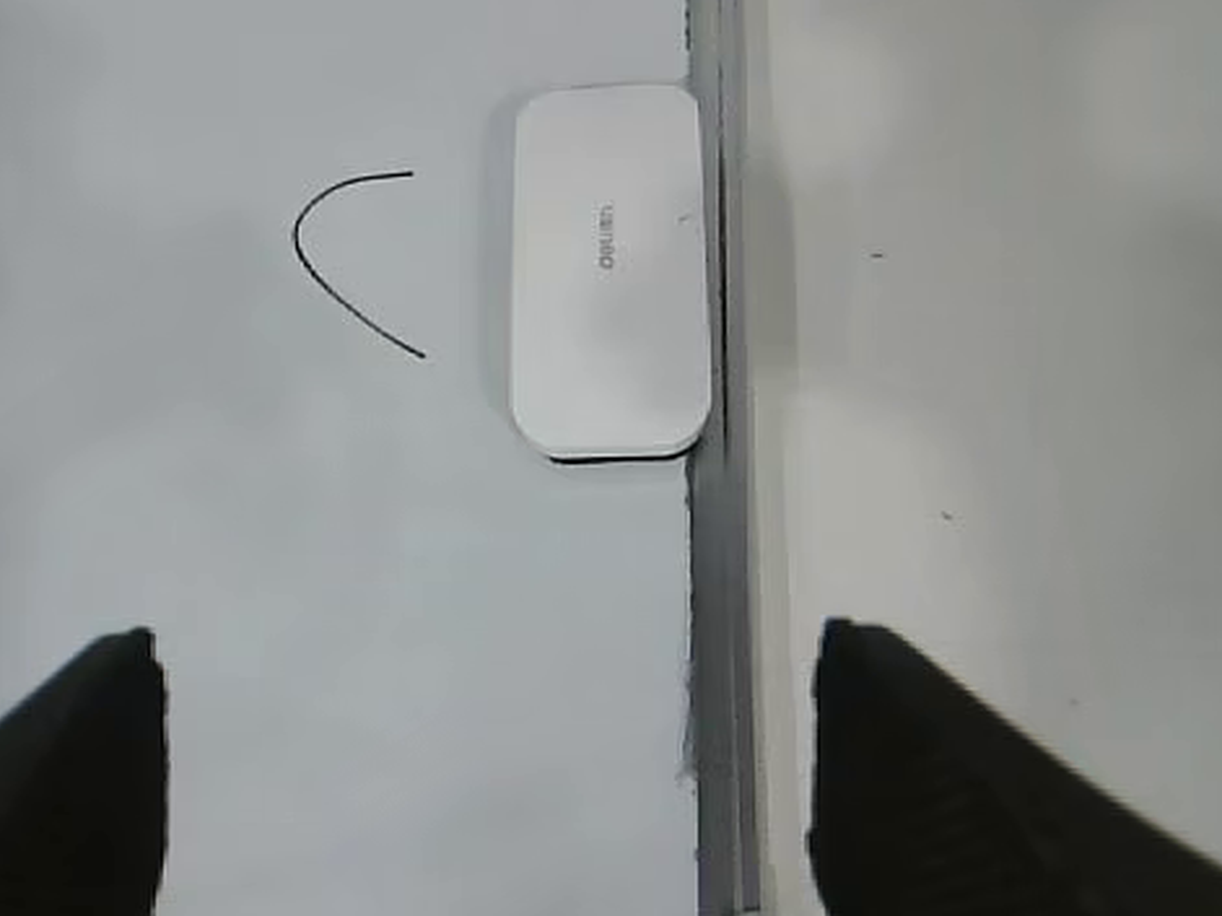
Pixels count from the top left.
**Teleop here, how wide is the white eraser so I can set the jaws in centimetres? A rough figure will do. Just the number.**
6

